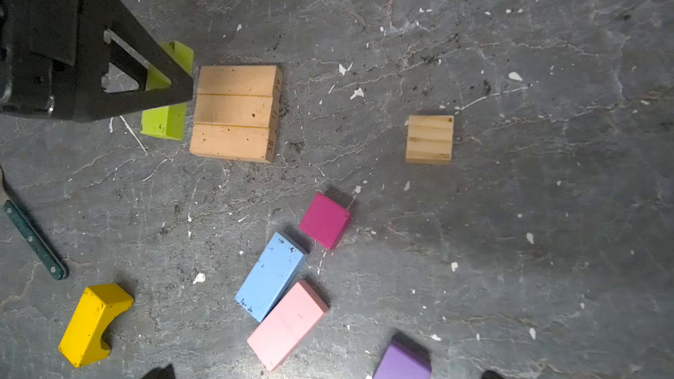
[request] If you measured the light blue bar at (x=271, y=275) with a tape, what would you get along its longest side?
[reply] Best guess, 2.4 inches.
[request] I need the width of the small tan cube at (x=429, y=138).
[reply] Maybe 1.2 inches.
[request] Give an estimate of the overall length of the pink bar at (x=287, y=325).
[reply] Estimated 2.5 inches.
[request] Estimate how far from the lens the light blue bar at (x=271, y=275) is.
[reply] Close to 9.2 inches.
[request] Compare the purple cube at (x=401, y=375) with the yellow block at (x=92, y=325): which one is closer to the camera?
[reply] Looks like the purple cube.
[request] The teal-handled fork at (x=10, y=212) or the lime block at (x=166, y=119), farther from camera?
[reply] the teal-handled fork
